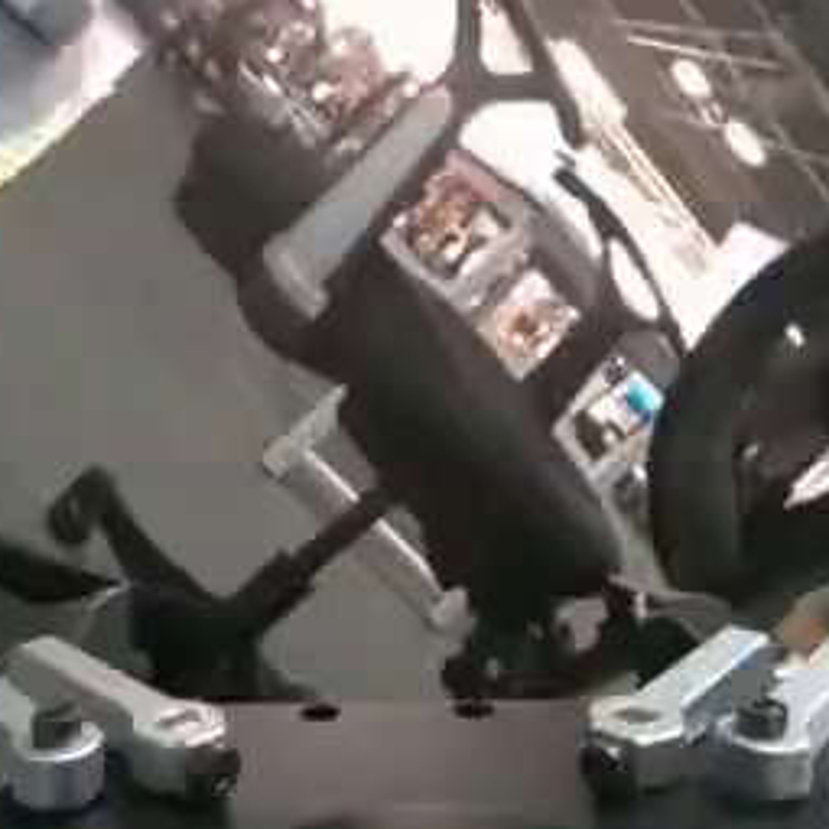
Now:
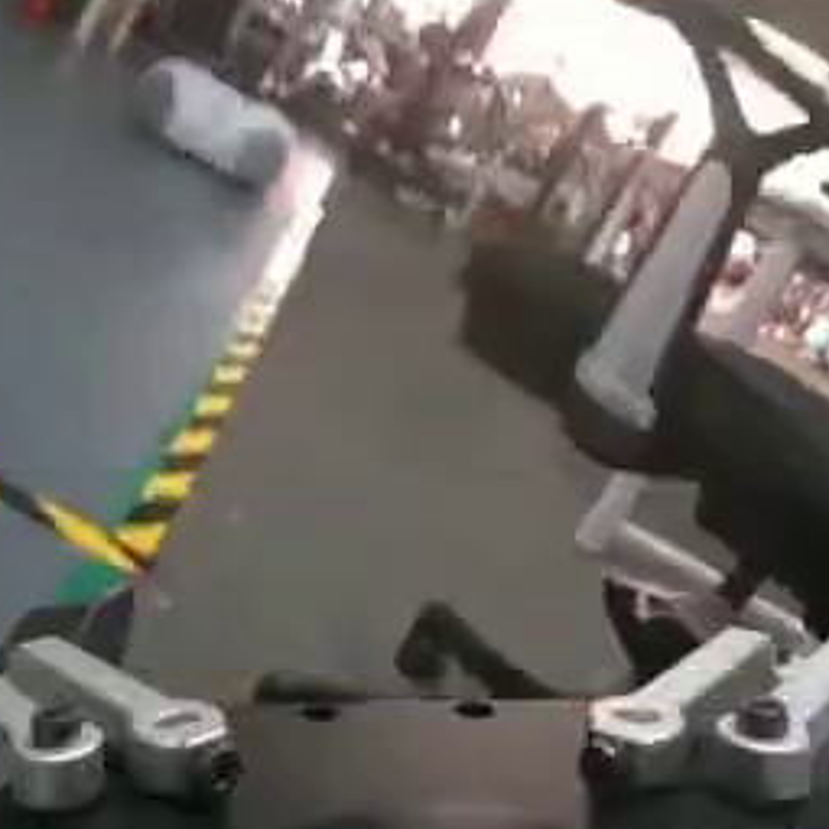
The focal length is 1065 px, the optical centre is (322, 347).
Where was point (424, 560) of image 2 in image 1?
[99, 429]
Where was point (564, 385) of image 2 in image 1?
[252, 264]
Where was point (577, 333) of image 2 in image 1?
[278, 218]
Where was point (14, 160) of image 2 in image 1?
out of view
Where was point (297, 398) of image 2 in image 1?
[22, 252]
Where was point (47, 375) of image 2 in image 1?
out of view
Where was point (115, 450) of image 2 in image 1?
out of view
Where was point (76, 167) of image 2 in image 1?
out of view
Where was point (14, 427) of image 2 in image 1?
out of view
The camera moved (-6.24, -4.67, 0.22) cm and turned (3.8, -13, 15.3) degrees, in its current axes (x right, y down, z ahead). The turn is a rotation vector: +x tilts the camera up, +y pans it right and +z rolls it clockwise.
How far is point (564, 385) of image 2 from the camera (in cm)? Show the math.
In image 1: (252, 264)
Lens distortion: small
With the camera's turn undone = (252, 264) rotated by (-3.8, 13, -15.3) degrees = (482, 323)
Disparity in x = 482 - 564 = -82 px
Pixels from centre = 482 - 322 = 160 px
Depth = (focal length × move right - pixels from centre × move ahead) / disparity = (1065 × (-6.24) - 160 × 0.22) / (-82) = (-6645.6 - 35.2) / (-82) = -6680.8 / (-82) = 81.5 cm
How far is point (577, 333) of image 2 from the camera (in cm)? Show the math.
In image 1: (278, 218)
Lens distortion: small
With the camera's turn undone = (278, 218) rotated by (-3.8, 13, -15.3) degrees = (495, 271)
Disparity in x = 495 - 577 = -82 px
Pixels from centre = 495 - 322 = 173 px
Depth = (focal length × move right - pixels from centre × move ahead) / disparity = (1065 × (-6.24) - 173 × 0.22) / (-82) = (-6645.6 - 38.06) / (-82) = -6683.66 / (-82) = 81.5 cm
